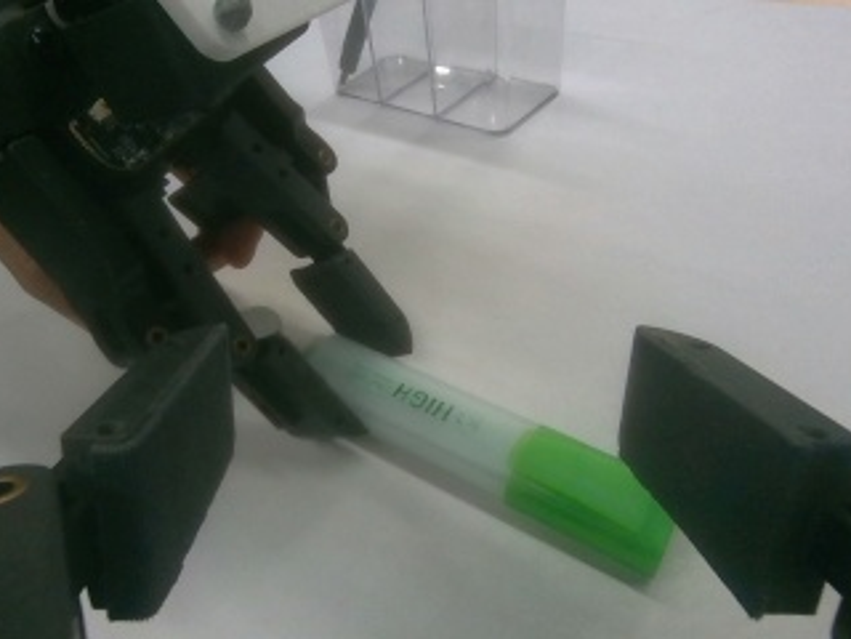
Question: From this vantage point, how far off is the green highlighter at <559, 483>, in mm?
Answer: 148 millimetres

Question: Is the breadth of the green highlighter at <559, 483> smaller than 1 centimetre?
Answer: No

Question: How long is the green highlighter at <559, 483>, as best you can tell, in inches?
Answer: 4.5 inches

